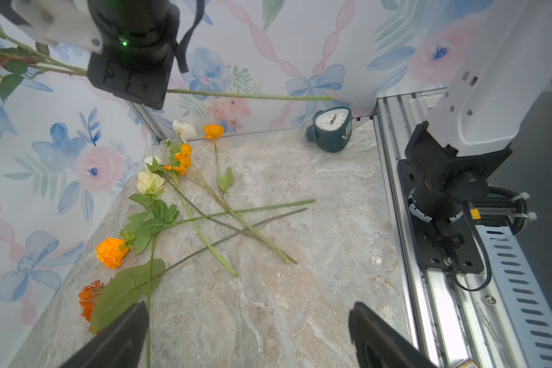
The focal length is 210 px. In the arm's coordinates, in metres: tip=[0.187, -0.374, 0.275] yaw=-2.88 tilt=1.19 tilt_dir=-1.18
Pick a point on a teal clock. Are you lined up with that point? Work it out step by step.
Teal clock: at (331, 130)
Spot straight below the gripper: (309, 358)
Gap right in the picture ≈ 0.119 m
Gap up in the picture ≈ 0.362 m
Picture right, in the arm's axes = (cos(yaw), sin(yaw)) = (cos(-2.88), sin(-2.88)) = (-0.966, -0.259)
Picture up, in the arm's axes = (-sin(yaw), cos(yaw)) = (0.259, -0.966)
Move = gap right × picture right + gap up × picture up = 0.119 × (-0.966, -0.259) + 0.362 × (0.259, -0.966) = (-0.021, -0.381) m
Target = tip + move = (0.187, -0.374) + (-0.021, -0.381) = (0.166, -0.755) m
Length of the move = √((-0.021)² + (-0.381)²) = 0.382 m
Lined up (within 0.02 m)? 0.382 ≥ 0.02, so no
